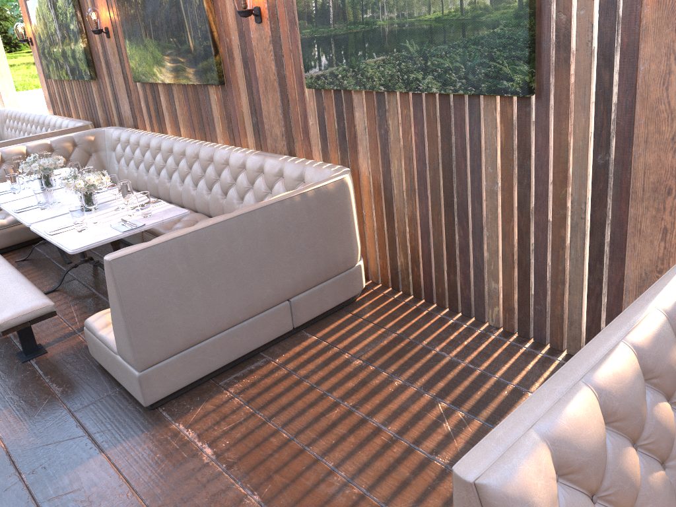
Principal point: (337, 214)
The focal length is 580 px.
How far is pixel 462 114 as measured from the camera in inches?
122

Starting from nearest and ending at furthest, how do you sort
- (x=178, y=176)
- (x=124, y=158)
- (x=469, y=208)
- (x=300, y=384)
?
(x=300, y=384), (x=469, y=208), (x=178, y=176), (x=124, y=158)

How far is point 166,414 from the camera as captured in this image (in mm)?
2943

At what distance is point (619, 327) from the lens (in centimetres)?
172

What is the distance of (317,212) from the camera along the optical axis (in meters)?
3.47

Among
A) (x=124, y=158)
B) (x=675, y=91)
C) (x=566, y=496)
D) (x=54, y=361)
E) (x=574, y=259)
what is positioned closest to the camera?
(x=566, y=496)

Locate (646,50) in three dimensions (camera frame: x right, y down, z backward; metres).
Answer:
(1.24, -0.66, -2.34)

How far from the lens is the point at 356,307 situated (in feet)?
12.4

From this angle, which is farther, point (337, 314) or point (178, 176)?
point (178, 176)

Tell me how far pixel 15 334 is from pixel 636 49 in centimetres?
400

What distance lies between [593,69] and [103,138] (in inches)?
212

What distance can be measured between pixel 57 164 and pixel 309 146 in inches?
87.5

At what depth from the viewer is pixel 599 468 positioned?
1.41 metres

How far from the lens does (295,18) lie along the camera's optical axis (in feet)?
12.7

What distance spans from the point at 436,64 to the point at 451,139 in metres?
0.42

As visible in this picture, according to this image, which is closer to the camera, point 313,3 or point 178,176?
point 313,3

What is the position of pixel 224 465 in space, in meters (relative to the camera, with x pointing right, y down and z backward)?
(-0.50, 1.10, -2.56)

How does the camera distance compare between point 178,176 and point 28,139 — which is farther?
point 28,139

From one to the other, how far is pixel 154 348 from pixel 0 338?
1669mm

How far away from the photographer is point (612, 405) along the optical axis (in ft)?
4.95

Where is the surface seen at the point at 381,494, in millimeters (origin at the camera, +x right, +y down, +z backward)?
(171, 1112, -2315)

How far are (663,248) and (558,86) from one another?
85cm

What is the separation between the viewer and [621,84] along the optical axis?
2.46 meters
